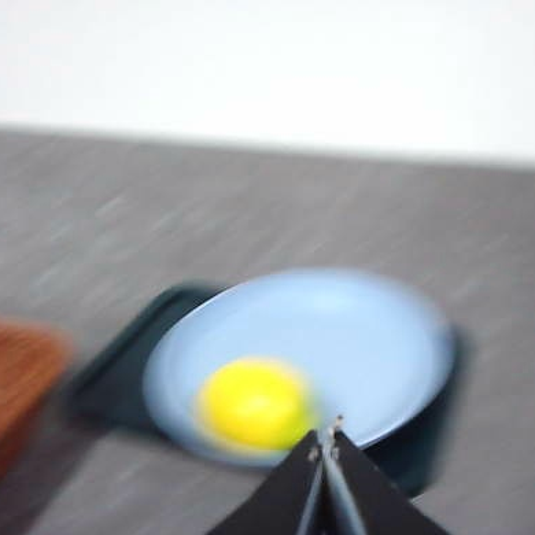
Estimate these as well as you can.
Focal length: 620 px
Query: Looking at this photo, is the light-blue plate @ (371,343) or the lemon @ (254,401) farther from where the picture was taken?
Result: light-blue plate
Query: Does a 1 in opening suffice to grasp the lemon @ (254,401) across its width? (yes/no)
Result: No.
